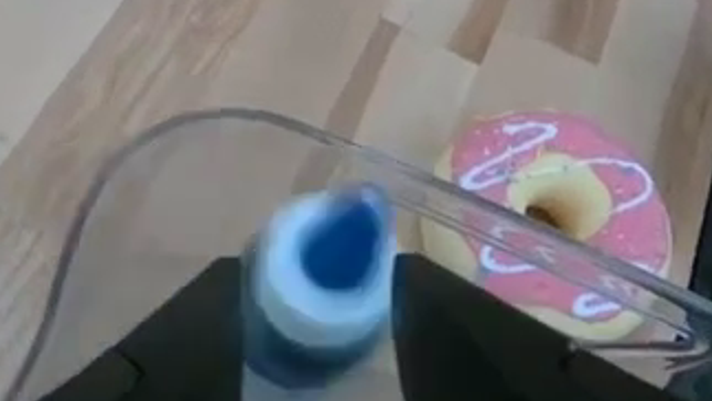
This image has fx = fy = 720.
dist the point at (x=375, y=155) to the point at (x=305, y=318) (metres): 0.148
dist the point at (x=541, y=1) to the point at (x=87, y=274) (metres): 0.216
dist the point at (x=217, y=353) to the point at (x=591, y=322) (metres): 0.179
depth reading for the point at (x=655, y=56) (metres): 0.315
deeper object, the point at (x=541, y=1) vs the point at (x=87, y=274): point at (x=541, y=1)
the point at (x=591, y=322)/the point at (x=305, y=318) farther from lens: point at (x=591, y=322)
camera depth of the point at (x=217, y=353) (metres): 0.075
